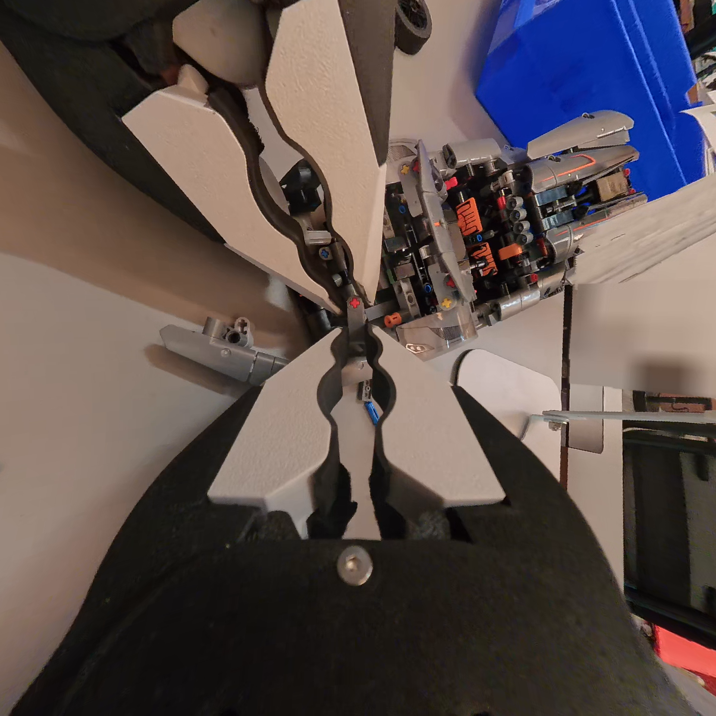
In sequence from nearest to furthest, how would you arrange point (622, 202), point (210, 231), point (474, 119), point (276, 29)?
point (276, 29) → point (210, 231) → point (622, 202) → point (474, 119)

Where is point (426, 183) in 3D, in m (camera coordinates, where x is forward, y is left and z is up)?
(0.148, -0.034, 0.086)

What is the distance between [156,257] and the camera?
0.14m

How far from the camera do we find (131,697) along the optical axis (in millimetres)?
37

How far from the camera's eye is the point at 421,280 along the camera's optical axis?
173mm

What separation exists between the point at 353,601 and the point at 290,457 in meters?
0.03

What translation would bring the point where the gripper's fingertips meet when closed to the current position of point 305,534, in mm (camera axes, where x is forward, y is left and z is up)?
(13, 29, -112)

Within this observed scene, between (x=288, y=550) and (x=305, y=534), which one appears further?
(x=305, y=534)

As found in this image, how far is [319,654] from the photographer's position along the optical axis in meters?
0.04

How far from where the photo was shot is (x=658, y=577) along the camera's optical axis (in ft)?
2.83

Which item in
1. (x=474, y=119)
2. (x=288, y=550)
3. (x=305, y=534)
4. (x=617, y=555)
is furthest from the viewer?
(x=617, y=555)

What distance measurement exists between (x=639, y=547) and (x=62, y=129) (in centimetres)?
140.6

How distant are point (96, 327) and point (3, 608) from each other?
0.10m

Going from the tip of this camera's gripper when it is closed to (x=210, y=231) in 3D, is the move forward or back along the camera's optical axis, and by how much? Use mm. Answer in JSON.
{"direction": "back", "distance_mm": 46}

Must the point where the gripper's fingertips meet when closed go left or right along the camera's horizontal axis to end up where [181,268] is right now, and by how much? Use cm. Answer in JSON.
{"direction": "left", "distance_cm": 8.5}

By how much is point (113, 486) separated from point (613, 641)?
0.16m

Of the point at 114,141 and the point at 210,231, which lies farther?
the point at 210,231

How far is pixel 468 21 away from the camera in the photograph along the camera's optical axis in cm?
29.3

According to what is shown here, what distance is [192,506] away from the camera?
6.2 centimetres

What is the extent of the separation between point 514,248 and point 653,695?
21.5 centimetres

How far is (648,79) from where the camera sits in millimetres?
372

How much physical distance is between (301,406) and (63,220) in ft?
0.43

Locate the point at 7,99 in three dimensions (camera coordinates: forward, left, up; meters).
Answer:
(0.116, 0.135, 0.100)

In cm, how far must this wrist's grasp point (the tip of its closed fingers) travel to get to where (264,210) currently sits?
6.9

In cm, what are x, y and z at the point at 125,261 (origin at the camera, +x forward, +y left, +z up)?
(13.2, 10.2, 4.3)

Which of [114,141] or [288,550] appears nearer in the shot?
[288,550]

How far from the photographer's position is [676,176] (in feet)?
0.93
